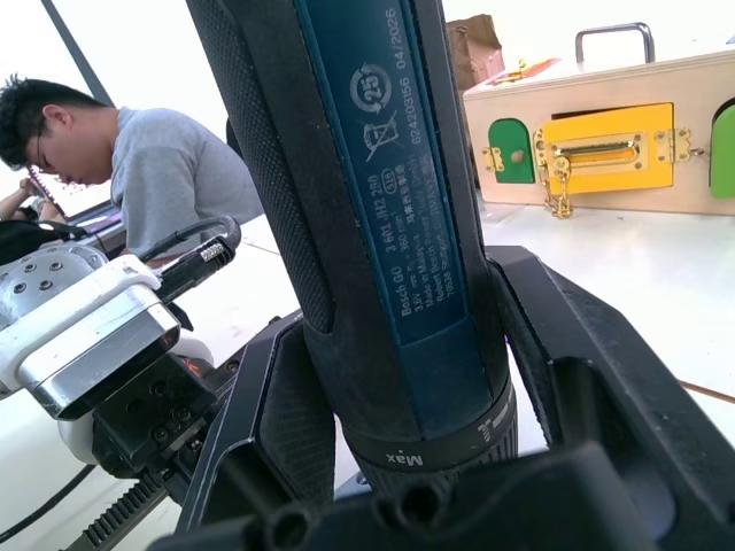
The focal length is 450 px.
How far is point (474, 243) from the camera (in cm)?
7.0
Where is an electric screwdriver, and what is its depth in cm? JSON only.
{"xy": [342, 80], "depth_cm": 5.7}
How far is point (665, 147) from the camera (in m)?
0.33
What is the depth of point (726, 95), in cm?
29.9
